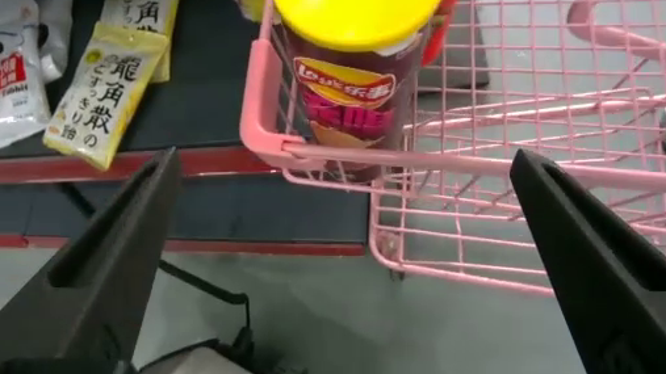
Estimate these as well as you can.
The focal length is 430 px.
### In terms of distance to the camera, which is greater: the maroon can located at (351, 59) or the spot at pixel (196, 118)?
spot at pixel (196, 118)

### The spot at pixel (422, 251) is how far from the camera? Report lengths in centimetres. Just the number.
91.0

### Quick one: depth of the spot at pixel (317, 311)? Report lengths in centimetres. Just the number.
93.9

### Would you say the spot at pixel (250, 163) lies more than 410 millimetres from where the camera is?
Yes

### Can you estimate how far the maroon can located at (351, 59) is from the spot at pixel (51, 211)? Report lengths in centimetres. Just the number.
112.2

